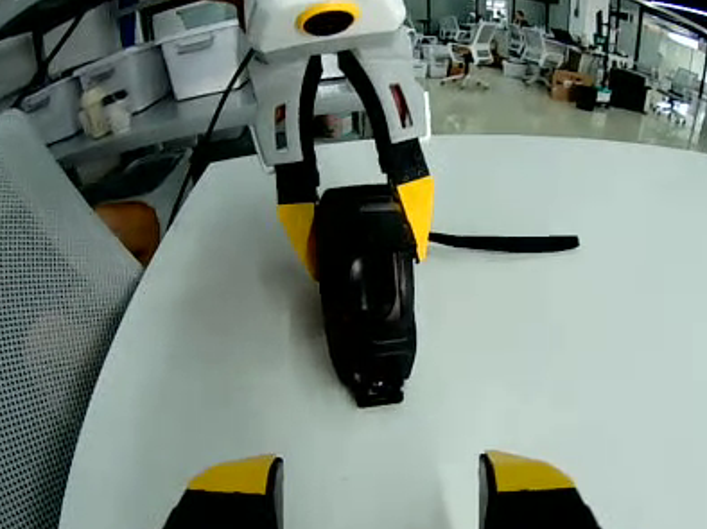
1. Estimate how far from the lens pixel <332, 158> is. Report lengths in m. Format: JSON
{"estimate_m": 0.452}
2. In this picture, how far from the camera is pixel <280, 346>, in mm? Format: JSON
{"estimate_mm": 223}
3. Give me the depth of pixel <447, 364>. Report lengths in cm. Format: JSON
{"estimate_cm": 20.2}
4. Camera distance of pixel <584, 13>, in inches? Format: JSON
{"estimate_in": 149.9}
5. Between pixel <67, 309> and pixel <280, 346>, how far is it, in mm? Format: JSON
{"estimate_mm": 173}
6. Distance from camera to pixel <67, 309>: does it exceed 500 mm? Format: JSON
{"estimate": false}
